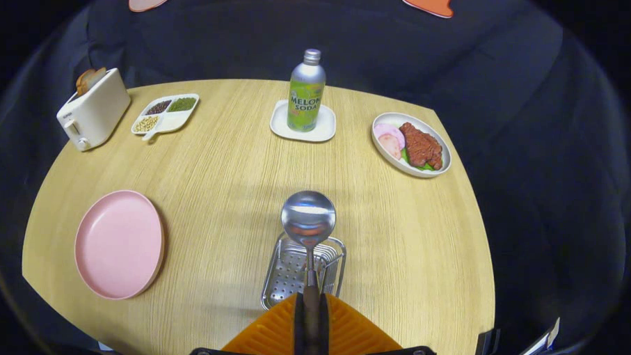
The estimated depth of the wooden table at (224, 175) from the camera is 15.4 inches.
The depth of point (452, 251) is 13.7 inches.
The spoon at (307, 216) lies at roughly 6.4 inches from the camera.
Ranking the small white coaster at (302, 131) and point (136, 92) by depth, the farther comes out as point (136, 92).
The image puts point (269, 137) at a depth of 18.3 inches.
